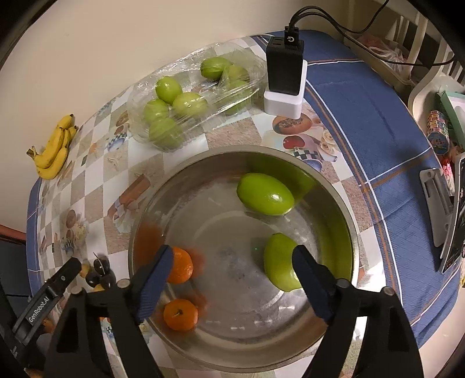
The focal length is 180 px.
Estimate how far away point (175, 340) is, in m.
0.14
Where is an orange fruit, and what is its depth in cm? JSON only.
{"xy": [180, 313], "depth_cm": 15.0}
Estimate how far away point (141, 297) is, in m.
0.06
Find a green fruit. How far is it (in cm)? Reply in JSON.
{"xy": [260, 192], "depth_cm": 15.9}
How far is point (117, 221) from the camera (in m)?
0.23
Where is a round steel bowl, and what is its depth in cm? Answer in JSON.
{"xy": [252, 326], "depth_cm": 15.8}
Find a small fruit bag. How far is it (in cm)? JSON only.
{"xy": [188, 97], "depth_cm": 20.5}
